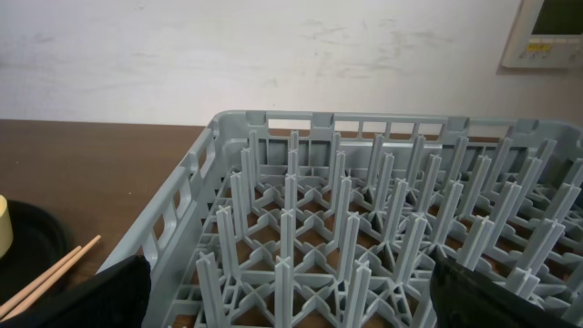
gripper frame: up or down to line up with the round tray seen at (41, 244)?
In the end effector's frame, the vertical direction toward the round tray seen at (41, 244) is down.
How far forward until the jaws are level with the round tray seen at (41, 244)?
The fingertips would draw level with the round tray seen at (41, 244) after a forward move of 7.1 in.
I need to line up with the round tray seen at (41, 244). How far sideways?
The sideways correction needed to align the end effector with the round tray seen at (41, 244) is 10.7 in to the left.
